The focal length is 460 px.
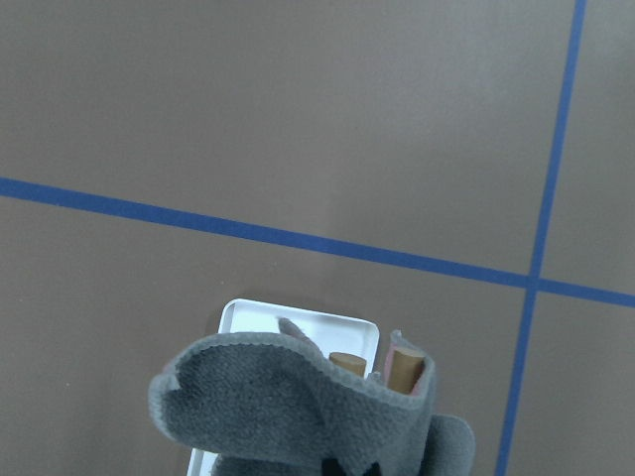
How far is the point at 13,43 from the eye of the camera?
0.25m

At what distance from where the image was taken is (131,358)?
277 millimetres

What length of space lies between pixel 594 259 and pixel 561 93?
0.444ft

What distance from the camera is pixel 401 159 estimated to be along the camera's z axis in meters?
0.32

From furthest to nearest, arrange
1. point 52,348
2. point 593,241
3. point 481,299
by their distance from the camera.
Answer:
1. point 593,241
2. point 481,299
3. point 52,348

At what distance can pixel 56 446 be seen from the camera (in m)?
0.27

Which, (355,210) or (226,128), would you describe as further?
(355,210)

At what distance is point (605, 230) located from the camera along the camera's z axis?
377 millimetres

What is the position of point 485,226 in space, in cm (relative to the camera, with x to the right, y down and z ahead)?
(12.5, -1.0, 34.4)

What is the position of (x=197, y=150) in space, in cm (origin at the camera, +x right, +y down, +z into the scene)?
(-7.4, -5.6, 28.4)

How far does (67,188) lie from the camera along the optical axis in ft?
0.87

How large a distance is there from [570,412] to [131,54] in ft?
1.36

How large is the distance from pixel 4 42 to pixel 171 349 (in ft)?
0.65

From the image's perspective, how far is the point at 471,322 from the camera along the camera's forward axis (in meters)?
0.34

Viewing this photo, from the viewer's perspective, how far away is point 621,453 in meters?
0.39

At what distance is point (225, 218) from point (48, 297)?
110 millimetres

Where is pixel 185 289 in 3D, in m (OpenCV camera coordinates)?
(-0.082, 0.030, 0.285)

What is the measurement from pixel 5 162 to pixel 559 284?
388mm

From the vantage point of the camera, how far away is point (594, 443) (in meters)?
0.38

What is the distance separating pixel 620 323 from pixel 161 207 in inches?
14.74

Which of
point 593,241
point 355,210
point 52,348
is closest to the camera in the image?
point 52,348

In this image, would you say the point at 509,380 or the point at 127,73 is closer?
the point at 127,73
